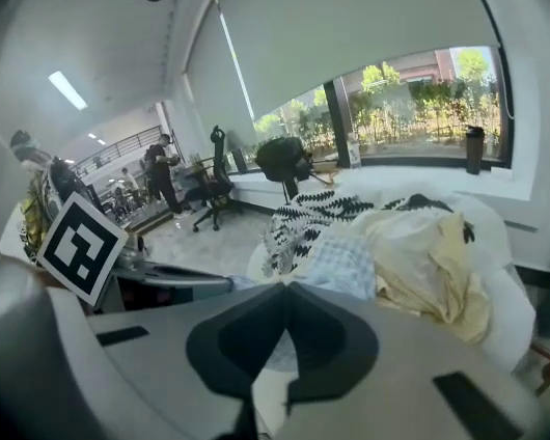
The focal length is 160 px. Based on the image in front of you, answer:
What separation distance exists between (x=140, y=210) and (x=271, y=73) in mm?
3517

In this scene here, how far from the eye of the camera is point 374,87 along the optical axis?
58.8 cm

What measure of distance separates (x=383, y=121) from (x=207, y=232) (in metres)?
1.843

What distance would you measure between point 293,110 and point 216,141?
1089 mm

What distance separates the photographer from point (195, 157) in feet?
9.619

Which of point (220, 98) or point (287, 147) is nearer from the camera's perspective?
point (287, 147)

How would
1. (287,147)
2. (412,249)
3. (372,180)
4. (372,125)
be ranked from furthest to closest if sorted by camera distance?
1. (287,147)
2. (372,125)
3. (372,180)
4. (412,249)

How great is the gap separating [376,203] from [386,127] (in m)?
0.555

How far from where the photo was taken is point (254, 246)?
1.216m

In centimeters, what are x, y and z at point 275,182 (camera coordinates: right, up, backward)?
(0.3, 29.1, -118.1)

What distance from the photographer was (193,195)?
5.731ft

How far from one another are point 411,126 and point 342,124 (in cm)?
38.5

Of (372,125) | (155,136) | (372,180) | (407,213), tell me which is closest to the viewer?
(407,213)

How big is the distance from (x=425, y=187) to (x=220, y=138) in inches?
76.38

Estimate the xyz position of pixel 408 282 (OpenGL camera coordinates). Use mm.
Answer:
(241, -120, -224)

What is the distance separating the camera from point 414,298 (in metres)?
0.206

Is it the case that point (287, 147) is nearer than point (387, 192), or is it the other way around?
point (387, 192)

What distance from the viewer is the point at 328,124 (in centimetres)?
91.7

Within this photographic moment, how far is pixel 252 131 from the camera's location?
141.3 cm

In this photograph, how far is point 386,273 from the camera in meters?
0.253

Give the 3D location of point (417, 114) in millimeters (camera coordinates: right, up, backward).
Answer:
(712, 518, -509)

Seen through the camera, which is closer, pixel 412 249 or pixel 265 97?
pixel 412 249

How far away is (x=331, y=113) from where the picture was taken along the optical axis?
31.47 inches
